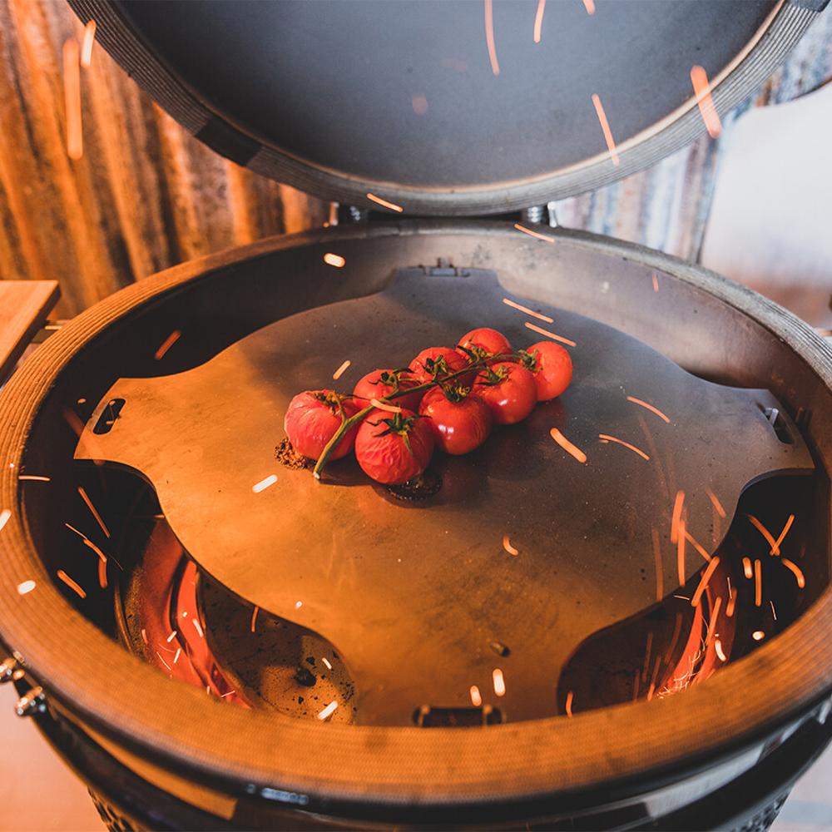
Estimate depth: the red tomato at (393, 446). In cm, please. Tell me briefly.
61.9 centimeters or so.
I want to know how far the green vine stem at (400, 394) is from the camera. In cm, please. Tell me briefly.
The green vine stem at (400, 394) sits about 63.7 centimeters away.
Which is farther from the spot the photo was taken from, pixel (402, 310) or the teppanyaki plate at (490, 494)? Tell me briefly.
Looks like pixel (402, 310).
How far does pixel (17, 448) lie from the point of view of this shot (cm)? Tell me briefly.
Its depth is about 62.6 centimeters.
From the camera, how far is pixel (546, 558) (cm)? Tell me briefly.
I'd estimate 61.1 centimeters.
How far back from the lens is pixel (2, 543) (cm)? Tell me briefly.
I'd say 57.5 centimeters.
